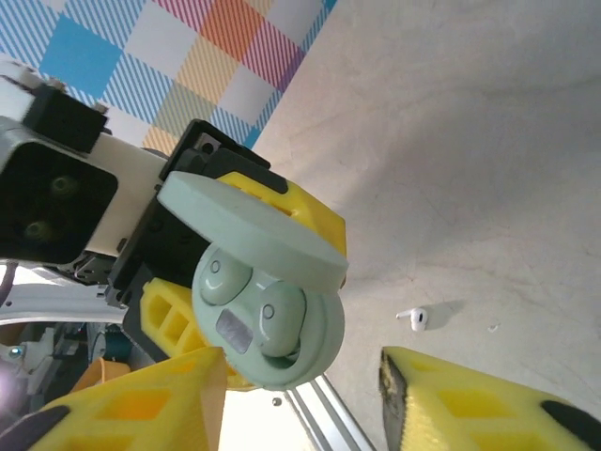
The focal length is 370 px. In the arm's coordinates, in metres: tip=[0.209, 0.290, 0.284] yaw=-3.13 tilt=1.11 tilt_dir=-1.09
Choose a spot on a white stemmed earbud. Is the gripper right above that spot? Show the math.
White stemmed earbud: pixel (414, 318)
Where the gripper would land: (321, 368)
Offset right in the image: about -0.096 m (measured parallel to the ground, though from here the point appears right of the landing spot)
Offset up in the image: about 0.070 m
Image right, in the arm's axes = (cos(yaw), sin(yaw)) = (cos(-3.13), sin(-3.13)) = (-1.000, -0.012)
Image up, in the arm's axes = (-sin(yaw), cos(yaw)) = (0.012, -1.000)
Move = offset right * image right + offset up * image up = -0.096 * (-1.000, -0.012) + 0.070 * (0.012, -1.000) = (0.097, -0.069) m
New position = tip + move = (0.209, 0.290) + (0.097, -0.069) = (0.306, 0.221) m
Distance to move = sqrt(0.097^2 + (-0.069)^2) = 0.119 m
Lined up (within 0.02 m)? 0.119 >= 0.02, so no
